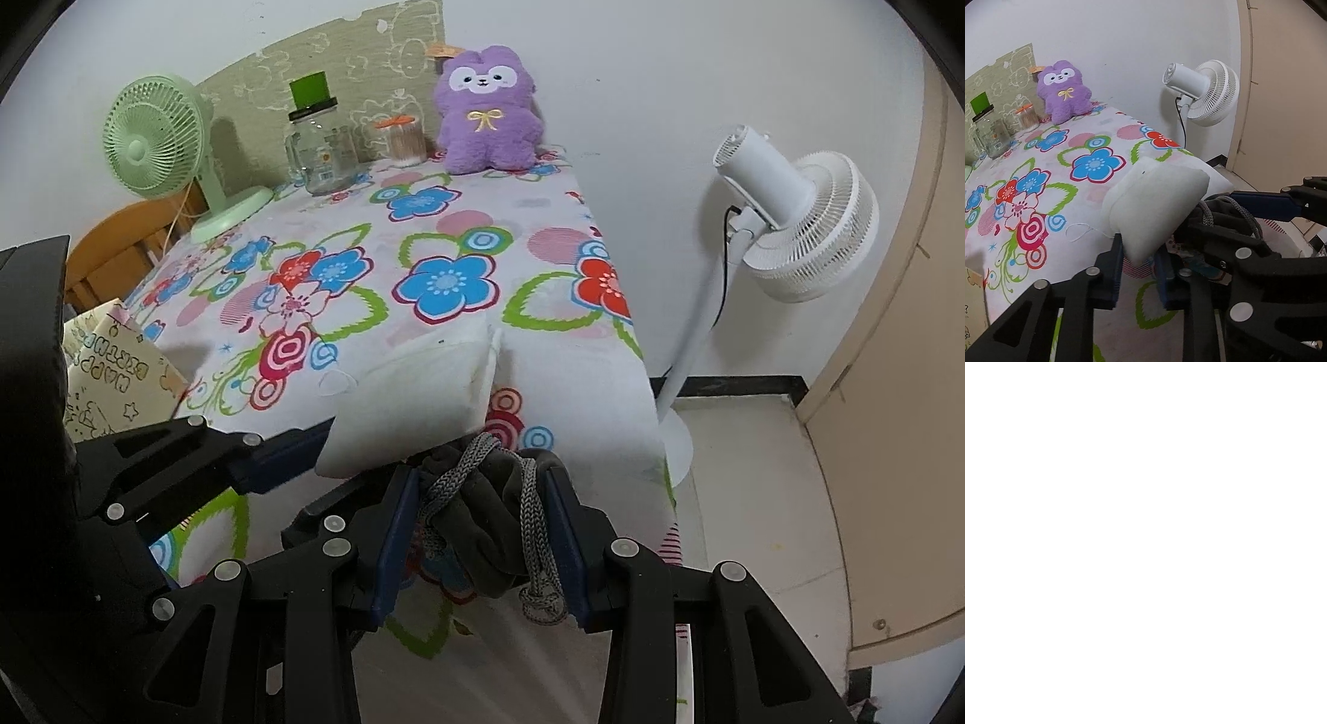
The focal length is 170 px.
The camera's distance to the point at (1154,304) comes out to 0.11 m.
Between the white pillow at (1158,206) and the flowered table at (1068,178), the more distant from the lens is the flowered table.
The distance between the lens and the point at (1213,290) is 0.06 m.
The camera is separated from the point at (1062,251) by 0.14 m.
The depth of the point at (1262,229) is 0.14 m.
The point at (1194,217) is at a depth of 0.11 m.
